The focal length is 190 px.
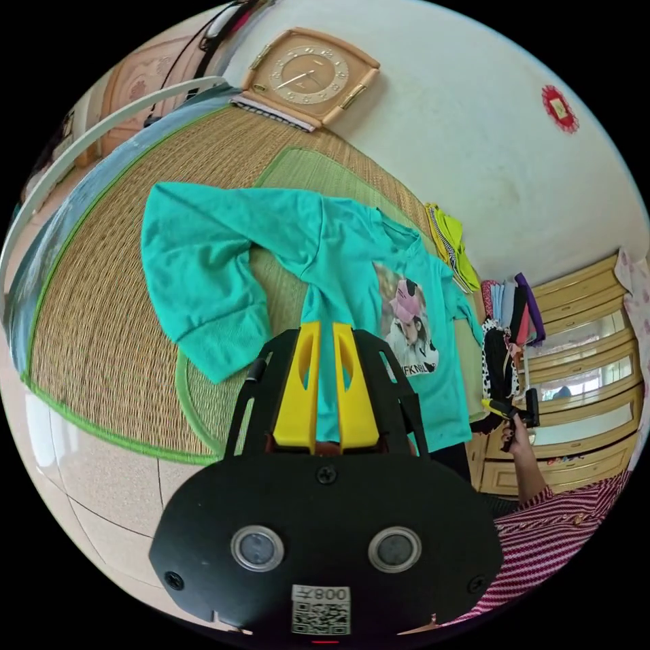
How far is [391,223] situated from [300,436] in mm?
517

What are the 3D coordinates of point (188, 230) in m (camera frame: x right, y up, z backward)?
(-0.166, 0.116, -0.183)

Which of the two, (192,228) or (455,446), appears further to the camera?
(455,446)

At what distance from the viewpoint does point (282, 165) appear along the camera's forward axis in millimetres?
330

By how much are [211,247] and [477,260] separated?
1.412 m

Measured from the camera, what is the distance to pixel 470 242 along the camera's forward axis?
0.869 metres

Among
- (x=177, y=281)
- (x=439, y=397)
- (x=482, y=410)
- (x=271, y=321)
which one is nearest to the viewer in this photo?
(x=177, y=281)

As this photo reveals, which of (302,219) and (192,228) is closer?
(192,228)

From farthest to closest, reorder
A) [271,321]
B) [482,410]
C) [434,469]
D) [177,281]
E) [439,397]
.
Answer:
[482,410], [439,397], [271,321], [177,281], [434,469]

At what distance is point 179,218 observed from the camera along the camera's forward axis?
0.570 ft

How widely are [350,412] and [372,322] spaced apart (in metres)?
0.268

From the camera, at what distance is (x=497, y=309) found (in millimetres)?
904

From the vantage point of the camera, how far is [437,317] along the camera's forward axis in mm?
486

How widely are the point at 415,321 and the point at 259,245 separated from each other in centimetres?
35.9

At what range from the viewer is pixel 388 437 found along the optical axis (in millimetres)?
60

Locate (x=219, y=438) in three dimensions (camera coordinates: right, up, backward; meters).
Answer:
(-0.114, -0.121, -0.166)

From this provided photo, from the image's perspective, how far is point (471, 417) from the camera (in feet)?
1.710

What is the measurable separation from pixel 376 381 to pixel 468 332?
822 millimetres

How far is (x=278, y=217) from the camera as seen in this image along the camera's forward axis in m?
0.259

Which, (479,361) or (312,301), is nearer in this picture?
(312,301)

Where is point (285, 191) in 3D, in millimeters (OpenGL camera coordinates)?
(-71, 243, -297)

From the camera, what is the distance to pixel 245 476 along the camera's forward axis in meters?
0.044
